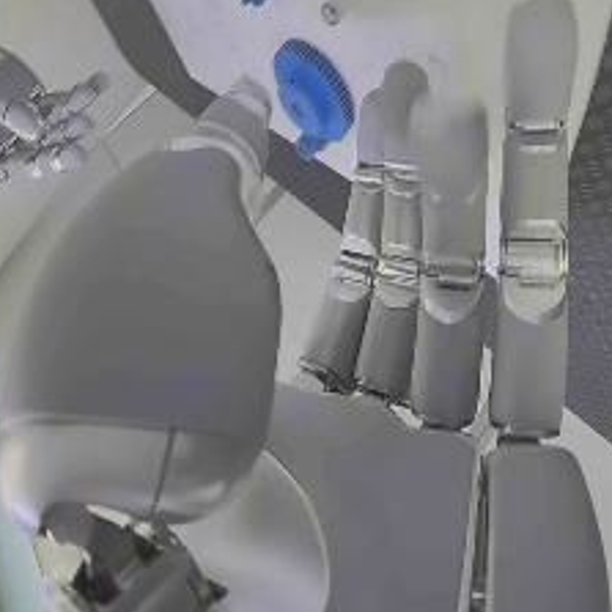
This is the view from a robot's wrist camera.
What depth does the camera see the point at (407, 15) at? 12.4 cm.
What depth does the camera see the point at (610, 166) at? 12.1 cm.
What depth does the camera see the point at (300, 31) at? 17.6 cm.
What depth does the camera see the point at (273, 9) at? 17.6 cm.
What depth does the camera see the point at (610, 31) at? 8.0 cm.
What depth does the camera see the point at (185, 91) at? 45.1 cm.
